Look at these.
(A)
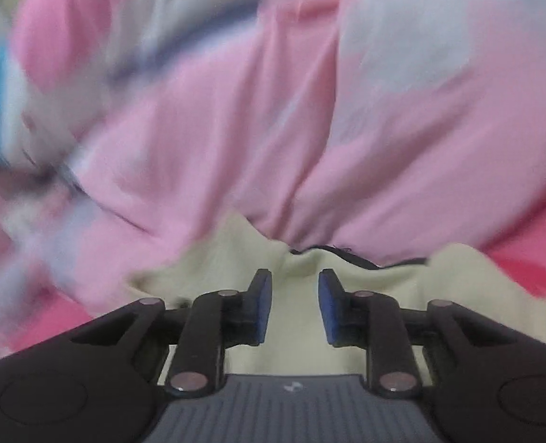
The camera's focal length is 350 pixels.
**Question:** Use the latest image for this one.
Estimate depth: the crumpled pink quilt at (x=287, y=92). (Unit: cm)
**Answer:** 23.8 centimeters

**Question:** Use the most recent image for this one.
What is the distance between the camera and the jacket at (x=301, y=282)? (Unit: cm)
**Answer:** 24.6 centimeters

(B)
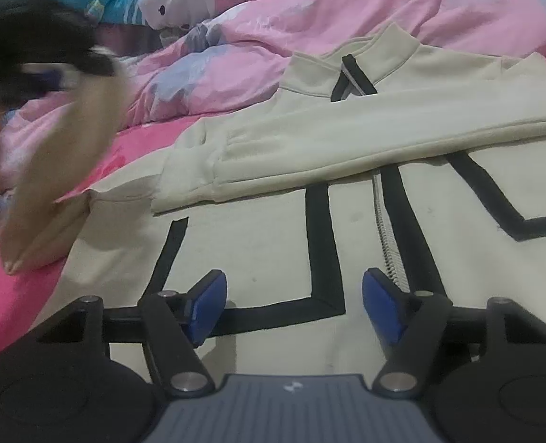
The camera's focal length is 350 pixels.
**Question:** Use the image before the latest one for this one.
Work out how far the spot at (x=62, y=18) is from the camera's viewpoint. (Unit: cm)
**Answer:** 35.1 centimeters

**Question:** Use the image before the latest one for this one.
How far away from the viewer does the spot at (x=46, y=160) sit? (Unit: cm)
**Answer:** 50.7 centimeters

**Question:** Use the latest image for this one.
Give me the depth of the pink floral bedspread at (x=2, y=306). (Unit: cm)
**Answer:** 24.4 centimeters

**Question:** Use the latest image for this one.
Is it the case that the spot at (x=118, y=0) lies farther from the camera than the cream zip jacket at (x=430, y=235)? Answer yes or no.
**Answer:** Yes

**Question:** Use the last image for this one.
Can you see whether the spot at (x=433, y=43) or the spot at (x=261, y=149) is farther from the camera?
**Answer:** The spot at (x=433, y=43)

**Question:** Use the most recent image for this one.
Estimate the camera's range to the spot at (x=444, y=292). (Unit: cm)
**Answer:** 13.3 centimeters

